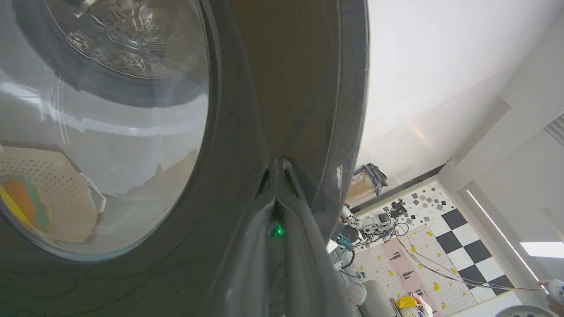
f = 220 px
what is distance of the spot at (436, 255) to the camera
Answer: 3178 mm.
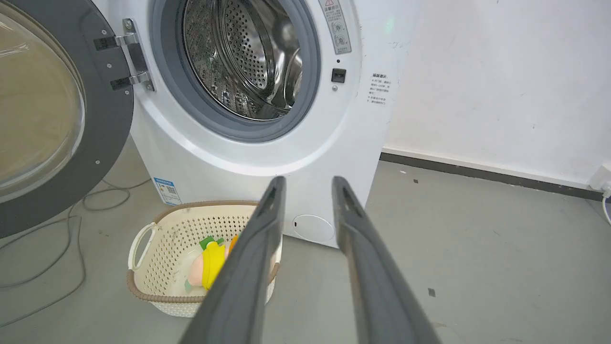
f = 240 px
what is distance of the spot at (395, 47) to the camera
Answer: 334 mm.
